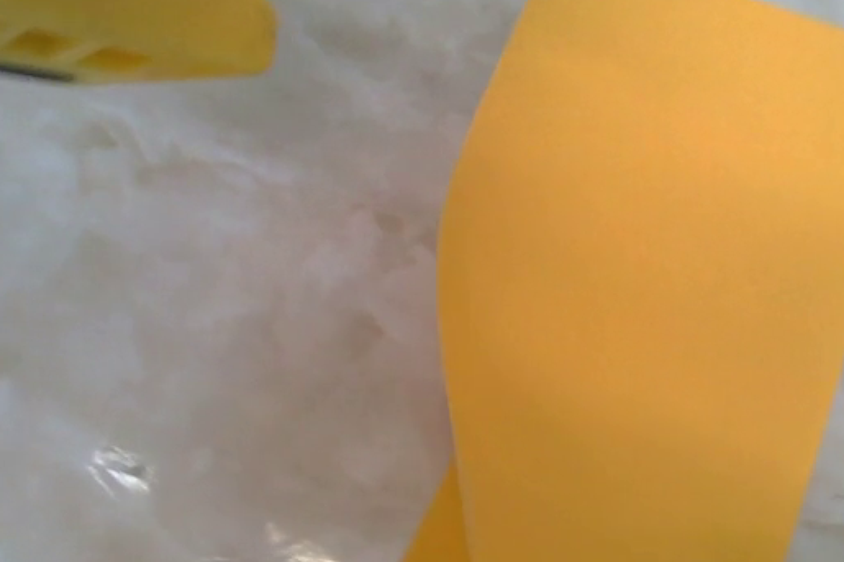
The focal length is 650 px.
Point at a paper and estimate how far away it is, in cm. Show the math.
Location: (677, 172)
Edge pixels: (440, 251), (840, 368)
Span in the image = √((840 − 440)² + (368 − 251)²) = 417 px
True span ≈ 13.3 cm
Depth = focal length × true span ÷ span in the image = 650 × 13.3 ÷ 417 = 20.7 cm
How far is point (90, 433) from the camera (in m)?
0.169
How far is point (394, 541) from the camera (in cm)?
17.0
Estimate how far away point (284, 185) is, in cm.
20.1
